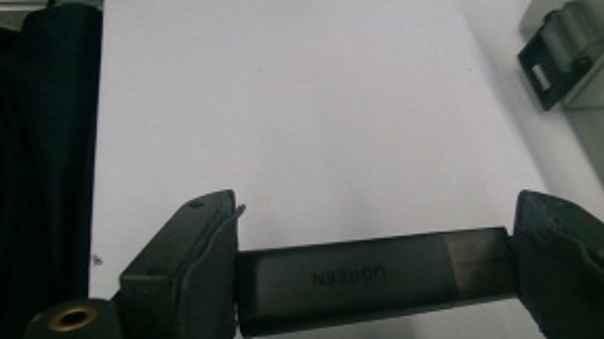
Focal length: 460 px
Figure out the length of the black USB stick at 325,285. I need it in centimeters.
5.1 cm end to end.
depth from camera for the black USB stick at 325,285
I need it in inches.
It's about 3.2 in away.
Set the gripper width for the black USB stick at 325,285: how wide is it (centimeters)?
roughly 1.4 cm
